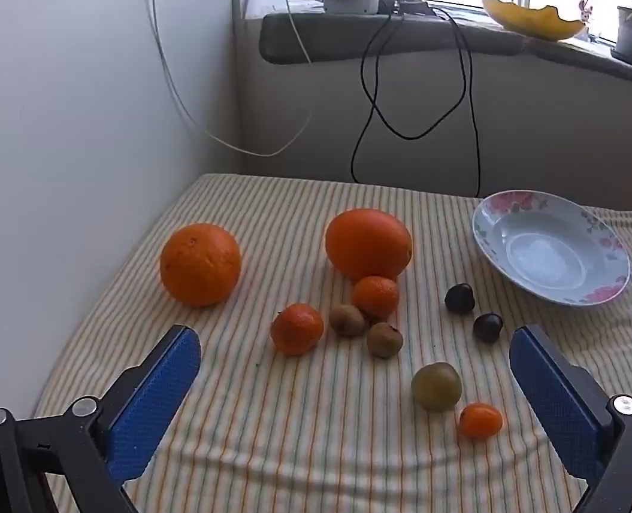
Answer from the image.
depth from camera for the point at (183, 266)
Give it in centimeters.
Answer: 28.8 centimetres or so.
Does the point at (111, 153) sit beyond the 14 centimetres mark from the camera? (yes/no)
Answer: Yes
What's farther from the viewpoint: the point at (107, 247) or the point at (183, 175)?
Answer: The point at (183, 175), it's more distant.
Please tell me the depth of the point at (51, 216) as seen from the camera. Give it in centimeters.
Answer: It's roughly 25.1 centimetres from the lens.
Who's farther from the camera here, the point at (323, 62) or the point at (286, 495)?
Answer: It would be the point at (323, 62).
